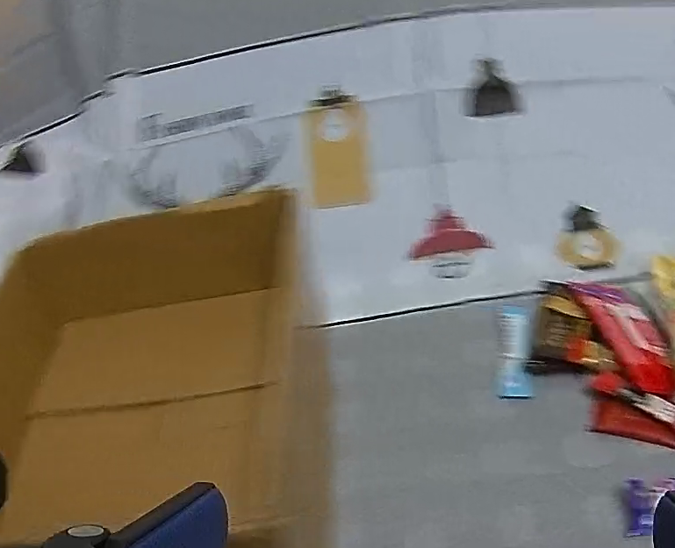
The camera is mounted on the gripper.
- Of the spot at (258, 377) and the spot at (59, 181), which has the smaller depth? Reply in plain English.
- The spot at (258, 377) sits closer.
- Relative to the camera, is the box seen at (150, 380) farther off than the spot at (532, 490)?
- yes
- Using depth, how far is the spot at (532, 490) from the box seen at (150, 380)? Reply in plain English.
- About 33.2 centimetres, straight-line.
- which is nearer, the spot at (290, 64) or the spot at (543, 290)
Reply in plain English.
- The spot at (543, 290) sits closer.
- Please tell me the depth of the spot at (588, 74) as seen from the camera. Reply in plain English.
- Its depth is about 64.4 centimetres.
- Give the depth of the spot at (96, 545) relative to the camera. Reply in plain English.
- Somewhere near 8.9 centimetres.
- Distance, the spot at (59, 181) to the spot at (290, 64)? Reply in plain English.
- That's roughly 29.1 centimetres.
